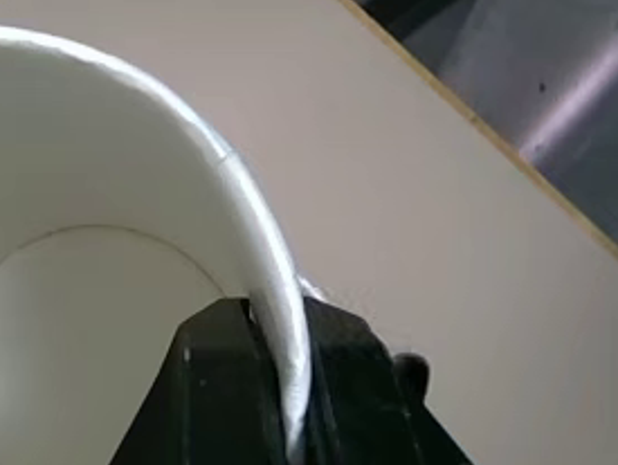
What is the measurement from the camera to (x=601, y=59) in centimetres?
38.6

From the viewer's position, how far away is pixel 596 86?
395mm

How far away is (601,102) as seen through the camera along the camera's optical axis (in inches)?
15.88

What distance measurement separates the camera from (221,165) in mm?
76

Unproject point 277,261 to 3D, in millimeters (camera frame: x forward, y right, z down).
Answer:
(75, -3, 2)

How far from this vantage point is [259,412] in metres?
0.068

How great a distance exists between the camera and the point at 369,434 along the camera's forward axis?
0.068m

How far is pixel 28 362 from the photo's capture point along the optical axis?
0.453 ft

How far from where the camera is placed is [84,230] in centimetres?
13.7

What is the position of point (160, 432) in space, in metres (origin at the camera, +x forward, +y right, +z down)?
(0.067, -0.011, 0.015)

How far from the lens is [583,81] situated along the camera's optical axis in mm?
395

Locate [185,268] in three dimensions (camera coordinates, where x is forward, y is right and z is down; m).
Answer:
(0.135, -0.019, 0.006)

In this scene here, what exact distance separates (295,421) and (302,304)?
0.033ft

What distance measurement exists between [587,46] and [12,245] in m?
0.307
